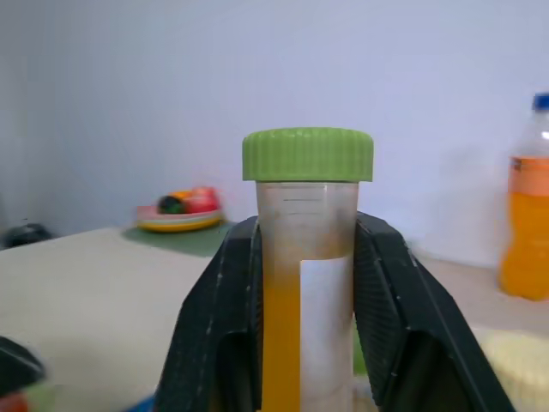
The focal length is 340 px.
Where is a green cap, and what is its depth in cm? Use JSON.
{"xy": [298, 154], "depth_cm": 7.8}
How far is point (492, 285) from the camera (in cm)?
44.6
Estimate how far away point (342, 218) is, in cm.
8.3
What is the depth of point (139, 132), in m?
0.897
